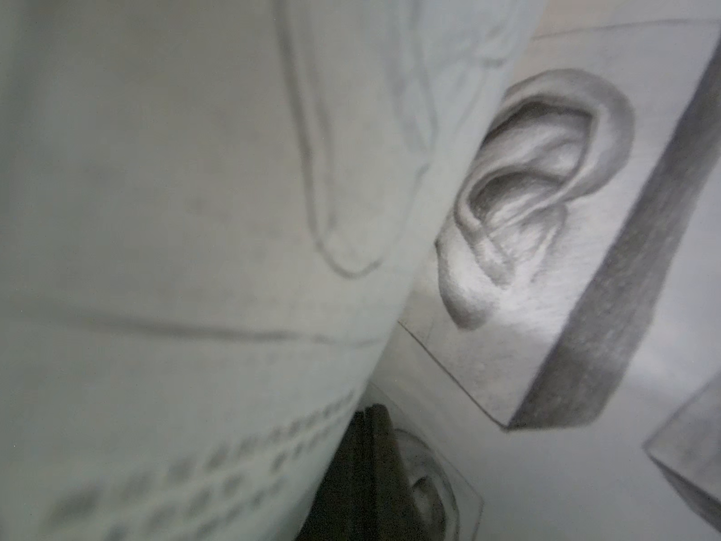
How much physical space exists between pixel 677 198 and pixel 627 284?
1.9cm

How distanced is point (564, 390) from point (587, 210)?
4.1 centimetres

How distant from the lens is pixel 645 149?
6.8 cm

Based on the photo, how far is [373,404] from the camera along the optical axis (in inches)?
3.88

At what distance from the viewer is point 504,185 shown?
0.085m

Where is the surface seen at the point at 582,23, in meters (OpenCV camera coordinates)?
(0.063, -0.066, 0.084)

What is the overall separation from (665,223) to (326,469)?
0.090 m

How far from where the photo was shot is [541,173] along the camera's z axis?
0.080 m

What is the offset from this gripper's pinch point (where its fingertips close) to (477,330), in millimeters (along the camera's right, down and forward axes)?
(31, -33, -12)

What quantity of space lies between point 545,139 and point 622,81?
0.020 metres

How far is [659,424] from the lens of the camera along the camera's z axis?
6.1 centimetres

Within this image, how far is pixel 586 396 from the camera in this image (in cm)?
6.8

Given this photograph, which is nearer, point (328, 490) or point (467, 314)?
point (328, 490)

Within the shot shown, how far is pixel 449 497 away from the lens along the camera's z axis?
0.083 m

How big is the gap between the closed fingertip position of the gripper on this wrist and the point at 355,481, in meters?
0.026

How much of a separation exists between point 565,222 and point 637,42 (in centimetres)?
4.7

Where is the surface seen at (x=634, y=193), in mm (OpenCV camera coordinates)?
(62, -16, 68)

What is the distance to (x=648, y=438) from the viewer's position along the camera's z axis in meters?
0.062

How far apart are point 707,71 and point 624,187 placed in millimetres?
28

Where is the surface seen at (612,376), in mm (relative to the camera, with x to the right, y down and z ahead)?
(55, 21, 66)

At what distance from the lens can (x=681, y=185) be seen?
63 mm
